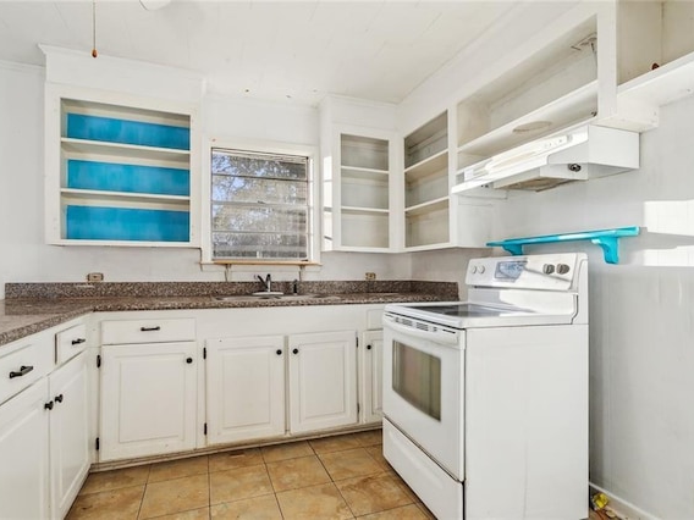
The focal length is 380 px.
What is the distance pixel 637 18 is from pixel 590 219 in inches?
33.2

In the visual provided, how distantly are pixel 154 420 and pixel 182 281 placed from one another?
98 centimetres

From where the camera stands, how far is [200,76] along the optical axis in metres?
2.56

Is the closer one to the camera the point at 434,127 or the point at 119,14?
the point at 119,14

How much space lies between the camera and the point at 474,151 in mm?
2464

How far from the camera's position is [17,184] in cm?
242

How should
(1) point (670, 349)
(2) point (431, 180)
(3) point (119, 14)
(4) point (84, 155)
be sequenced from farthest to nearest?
(2) point (431, 180) > (4) point (84, 155) > (3) point (119, 14) > (1) point (670, 349)

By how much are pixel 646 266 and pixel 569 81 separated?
1.02m

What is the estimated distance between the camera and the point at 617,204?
1.79 meters

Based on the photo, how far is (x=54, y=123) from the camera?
2.28 metres

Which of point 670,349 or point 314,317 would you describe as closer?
point 670,349

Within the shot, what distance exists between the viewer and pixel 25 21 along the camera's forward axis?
201 cm

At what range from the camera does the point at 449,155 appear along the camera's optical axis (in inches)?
100

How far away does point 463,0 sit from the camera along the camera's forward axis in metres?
1.95

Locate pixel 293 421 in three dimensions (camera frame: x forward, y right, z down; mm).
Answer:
(2387, -337, 1016)

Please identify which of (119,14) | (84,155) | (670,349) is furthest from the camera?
(84,155)

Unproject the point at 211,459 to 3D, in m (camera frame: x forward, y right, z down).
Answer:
(2.21, -0.79, 1.17)

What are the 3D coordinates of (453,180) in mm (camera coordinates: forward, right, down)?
(2479, 684, -515)

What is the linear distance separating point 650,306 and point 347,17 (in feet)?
6.61

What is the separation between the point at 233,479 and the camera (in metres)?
2.01

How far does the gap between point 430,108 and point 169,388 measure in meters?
2.50

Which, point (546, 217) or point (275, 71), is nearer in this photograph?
point (546, 217)

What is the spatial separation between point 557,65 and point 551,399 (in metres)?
1.70
